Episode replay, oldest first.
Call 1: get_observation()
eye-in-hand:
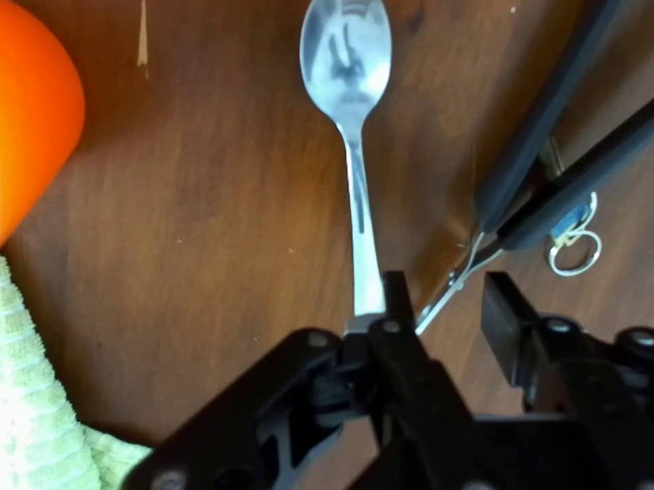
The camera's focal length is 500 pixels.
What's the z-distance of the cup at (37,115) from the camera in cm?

approximately 11.7 centimetres

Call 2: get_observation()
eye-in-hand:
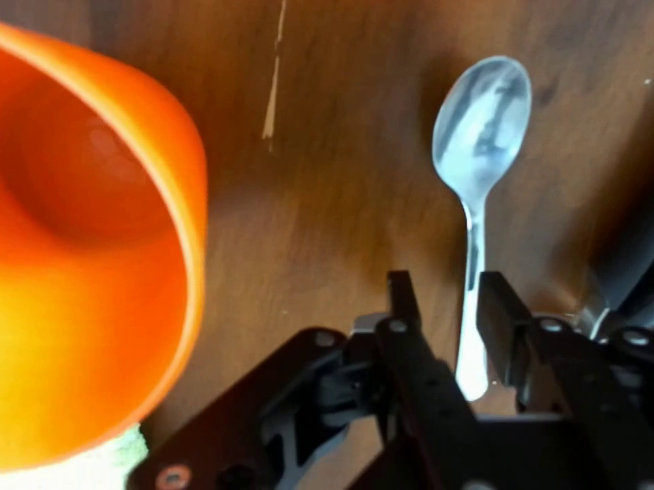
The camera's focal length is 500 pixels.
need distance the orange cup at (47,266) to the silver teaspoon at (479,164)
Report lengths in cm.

approximately 13.1 centimetres

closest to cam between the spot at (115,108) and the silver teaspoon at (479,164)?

the spot at (115,108)

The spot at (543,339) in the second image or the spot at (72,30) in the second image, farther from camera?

the spot at (72,30) in the second image

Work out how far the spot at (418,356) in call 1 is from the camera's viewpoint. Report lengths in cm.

approximately 10.7 centimetres

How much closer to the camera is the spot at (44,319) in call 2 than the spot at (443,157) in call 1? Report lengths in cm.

6.2 centimetres

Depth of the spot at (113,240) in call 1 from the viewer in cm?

approximately 18.9 centimetres

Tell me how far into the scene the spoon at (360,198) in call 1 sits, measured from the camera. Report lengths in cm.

approximately 18.9 centimetres

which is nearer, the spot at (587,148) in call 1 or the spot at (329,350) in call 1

the spot at (329,350) in call 1

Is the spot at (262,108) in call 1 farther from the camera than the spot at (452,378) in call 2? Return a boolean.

true

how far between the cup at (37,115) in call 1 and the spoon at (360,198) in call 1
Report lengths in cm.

approximately 10.7 centimetres

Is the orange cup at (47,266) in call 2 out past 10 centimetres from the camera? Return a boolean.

true

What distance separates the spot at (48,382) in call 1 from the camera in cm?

approximately 19.4 centimetres

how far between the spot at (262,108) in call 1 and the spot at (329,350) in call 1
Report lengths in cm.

approximately 9.5 centimetres

